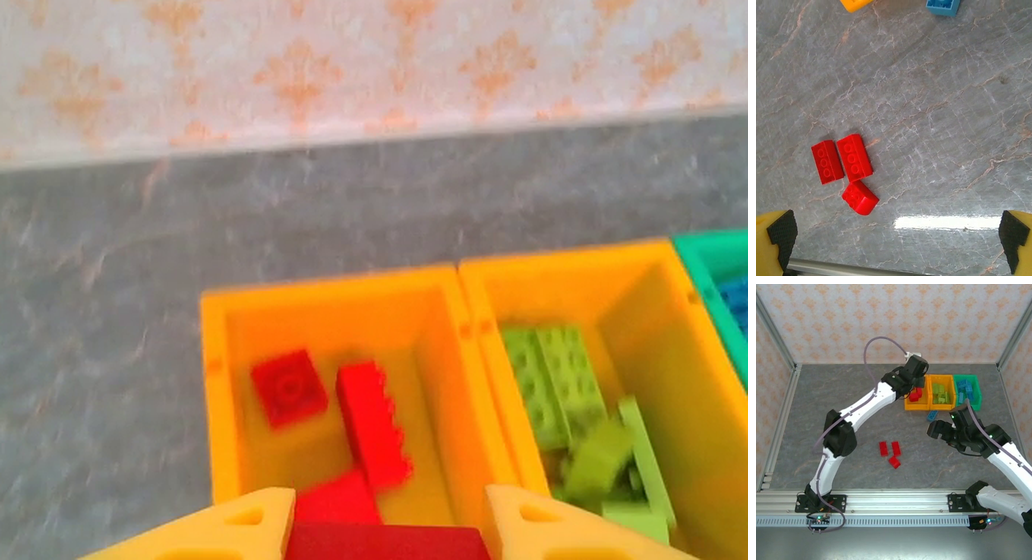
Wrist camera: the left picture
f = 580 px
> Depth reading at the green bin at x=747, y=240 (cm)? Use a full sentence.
From the lens, the green bin at x=747, y=240 is about 30.7 cm away.
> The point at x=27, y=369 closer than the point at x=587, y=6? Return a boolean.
true
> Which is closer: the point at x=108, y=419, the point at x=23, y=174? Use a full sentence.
Of the point at x=108, y=419 and the point at x=23, y=174, nearest the camera position is the point at x=108, y=419.
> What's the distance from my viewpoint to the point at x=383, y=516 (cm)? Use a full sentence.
From the lens, the point at x=383, y=516 is about 28.8 cm away.
